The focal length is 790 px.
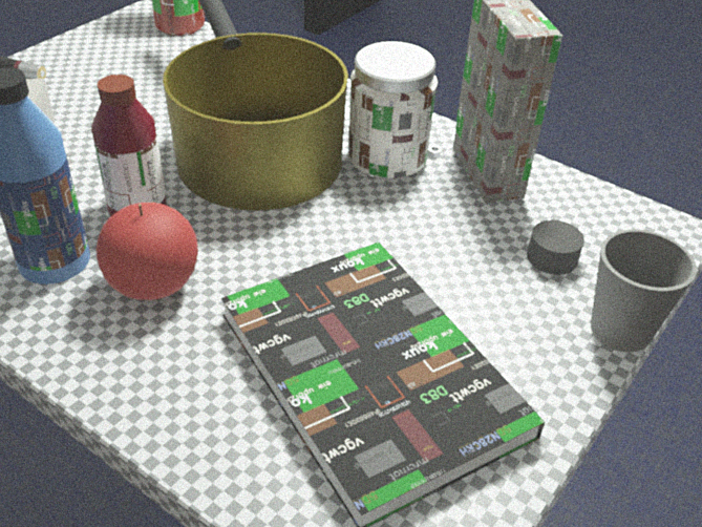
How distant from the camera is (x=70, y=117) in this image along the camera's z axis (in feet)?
2.76

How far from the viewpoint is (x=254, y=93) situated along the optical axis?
834 millimetres

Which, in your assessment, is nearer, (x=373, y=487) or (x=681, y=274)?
(x=373, y=487)

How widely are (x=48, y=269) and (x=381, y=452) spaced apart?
0.32m

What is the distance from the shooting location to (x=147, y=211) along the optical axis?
0.61 metres

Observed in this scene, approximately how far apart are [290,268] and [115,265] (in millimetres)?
149

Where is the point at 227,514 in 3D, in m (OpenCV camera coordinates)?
(-0.079, 0.159, 0.502)

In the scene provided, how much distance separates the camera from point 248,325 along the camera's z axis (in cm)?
59.7

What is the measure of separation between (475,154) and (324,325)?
10.28 inches

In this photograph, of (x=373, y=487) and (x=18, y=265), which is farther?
(x=18, y=265)

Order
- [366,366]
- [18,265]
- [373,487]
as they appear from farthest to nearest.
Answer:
[18,265]
[366,366]
[373,487]

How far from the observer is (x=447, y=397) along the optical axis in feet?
1.82

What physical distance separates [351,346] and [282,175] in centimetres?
19.9

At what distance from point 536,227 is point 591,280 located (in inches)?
2.54

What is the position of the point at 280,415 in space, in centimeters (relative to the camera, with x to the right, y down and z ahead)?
(-5.0, 10.8, 56.1)

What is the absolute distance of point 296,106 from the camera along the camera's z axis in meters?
0.84

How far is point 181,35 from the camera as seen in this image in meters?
0.98

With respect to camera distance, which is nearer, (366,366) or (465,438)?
(465,438)

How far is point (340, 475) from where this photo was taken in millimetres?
504

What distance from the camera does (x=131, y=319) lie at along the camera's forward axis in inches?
24.59

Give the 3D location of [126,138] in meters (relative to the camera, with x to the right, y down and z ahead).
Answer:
(-0.185, -0.103, 0.651)

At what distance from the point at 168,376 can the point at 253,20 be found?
6.815ft

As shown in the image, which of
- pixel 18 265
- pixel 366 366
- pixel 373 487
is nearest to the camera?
pixel 373 487
